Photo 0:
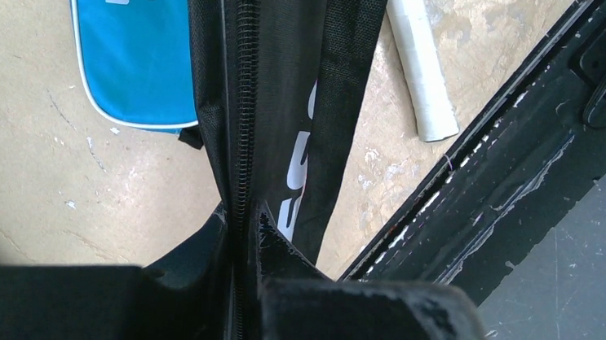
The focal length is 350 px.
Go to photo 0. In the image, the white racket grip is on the right.
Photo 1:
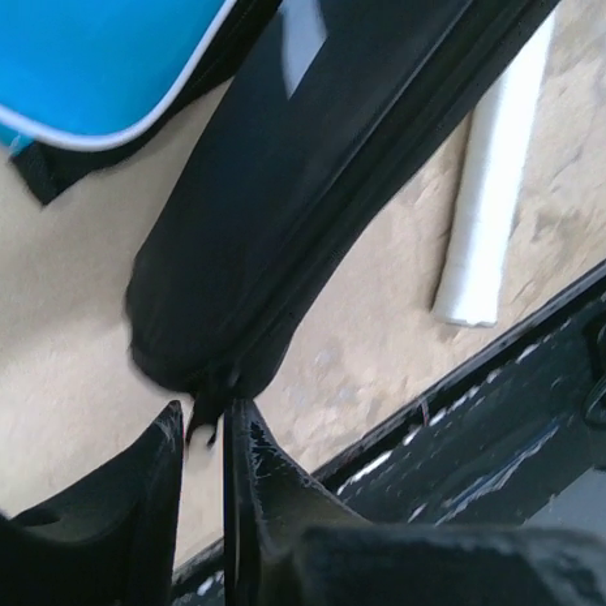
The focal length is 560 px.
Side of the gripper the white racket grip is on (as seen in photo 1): right
